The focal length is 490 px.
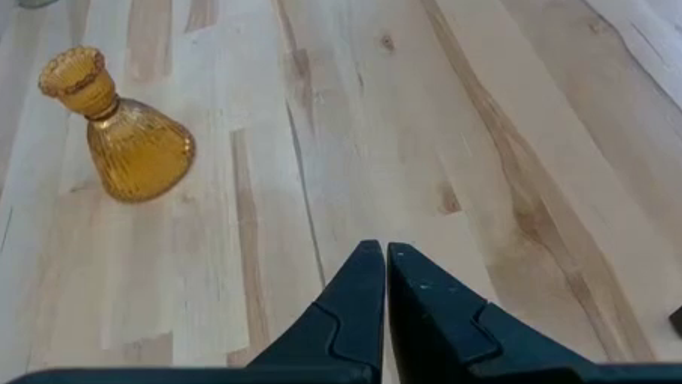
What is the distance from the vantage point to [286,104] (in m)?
0.352

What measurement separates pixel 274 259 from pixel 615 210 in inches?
7.45

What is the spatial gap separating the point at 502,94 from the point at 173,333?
24.8cm

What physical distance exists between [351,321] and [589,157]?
0.845 feet

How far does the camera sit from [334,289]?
8.1cm

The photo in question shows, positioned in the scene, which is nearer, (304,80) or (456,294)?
(456,294)

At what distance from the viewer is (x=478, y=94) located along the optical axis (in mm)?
323

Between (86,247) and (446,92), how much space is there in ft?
0.844

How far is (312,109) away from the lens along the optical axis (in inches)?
13.58

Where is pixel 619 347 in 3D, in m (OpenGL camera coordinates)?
(0.129, -0.072, -0.225)

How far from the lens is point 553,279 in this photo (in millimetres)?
248

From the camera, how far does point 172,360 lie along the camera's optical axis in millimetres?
265

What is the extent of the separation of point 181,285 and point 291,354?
9.69 inches

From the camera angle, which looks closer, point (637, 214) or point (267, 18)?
point (637, 214)

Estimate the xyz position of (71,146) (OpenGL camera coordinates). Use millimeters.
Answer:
(-205, 34, -374)

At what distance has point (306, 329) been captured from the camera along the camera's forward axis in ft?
0.225

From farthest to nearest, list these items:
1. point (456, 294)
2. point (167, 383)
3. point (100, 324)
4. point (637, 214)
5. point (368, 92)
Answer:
point (368, 92)
point (100, 324)
point (637, 214)
point (456, 294)
point (167, 383)

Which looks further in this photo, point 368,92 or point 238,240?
point 368,92

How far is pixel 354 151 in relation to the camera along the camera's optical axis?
0.317 m

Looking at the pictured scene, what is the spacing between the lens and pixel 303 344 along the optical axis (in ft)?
0.211

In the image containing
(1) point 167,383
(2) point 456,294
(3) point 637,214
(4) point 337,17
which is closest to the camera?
(1) point 167,383

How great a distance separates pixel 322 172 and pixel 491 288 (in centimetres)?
12.4

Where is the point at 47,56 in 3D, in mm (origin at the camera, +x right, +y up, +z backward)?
(-268, 124, -447)
